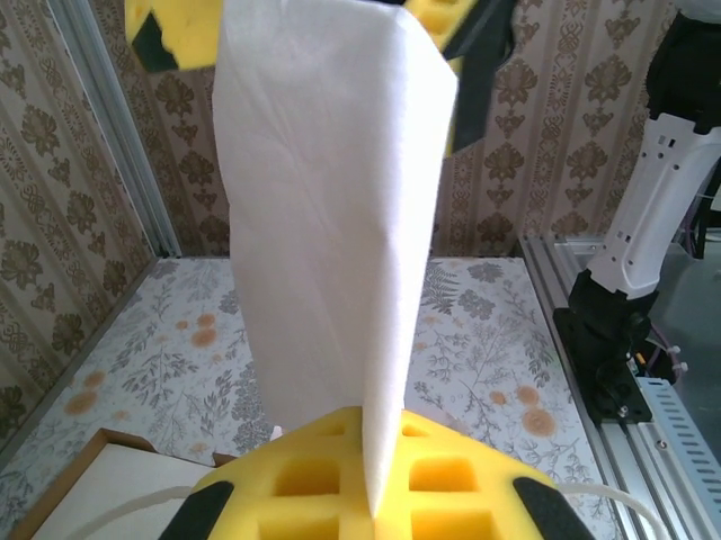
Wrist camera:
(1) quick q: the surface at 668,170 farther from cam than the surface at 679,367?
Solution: No.
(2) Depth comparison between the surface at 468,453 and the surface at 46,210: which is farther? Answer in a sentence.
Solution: Of the surface at 468,453 and the surface at 46,210, the more distant from the viewpoint is the surface at 46,210.
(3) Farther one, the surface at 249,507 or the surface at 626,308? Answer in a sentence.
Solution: Out of the surface at 249,507 and the surface at 626,308, the one further from the camera is the surface at 626,308.
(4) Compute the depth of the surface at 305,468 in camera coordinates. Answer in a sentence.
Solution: In this image, the depth of the surface at 305,468 is roughly 0.071 m.
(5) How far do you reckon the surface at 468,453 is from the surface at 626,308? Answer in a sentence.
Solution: Going straight from the surface at 468,453 to the surface at 626,308 covers 0.516 m.
